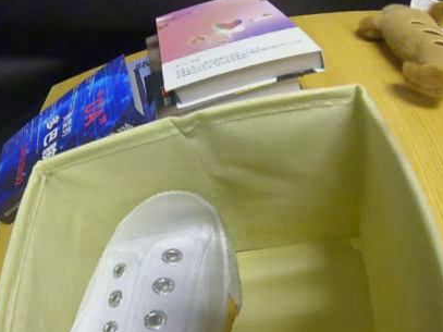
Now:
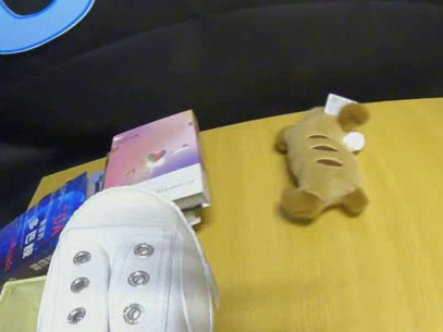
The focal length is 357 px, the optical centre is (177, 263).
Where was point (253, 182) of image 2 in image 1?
[346, 63]
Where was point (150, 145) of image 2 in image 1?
[214, 18]
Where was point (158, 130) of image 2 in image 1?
[219, 7]
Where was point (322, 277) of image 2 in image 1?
out of view
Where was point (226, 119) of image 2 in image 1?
[291, 11]
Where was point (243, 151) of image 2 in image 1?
[318, 39]
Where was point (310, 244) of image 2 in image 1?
out of view
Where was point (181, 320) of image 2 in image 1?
moved
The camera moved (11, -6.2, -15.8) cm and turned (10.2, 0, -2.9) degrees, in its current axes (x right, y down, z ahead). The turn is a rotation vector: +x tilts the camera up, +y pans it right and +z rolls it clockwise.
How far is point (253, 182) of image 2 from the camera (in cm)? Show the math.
Same point in image 1: (346, 63)
Lens distortion: too large to triangulate
Estimated depth ≈ 56.9 cm
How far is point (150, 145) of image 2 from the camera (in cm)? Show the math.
Same point in image 1: (214, 18)
Lens distortion: too large to triangulate
Estimated depth ≈ 56.9 cm
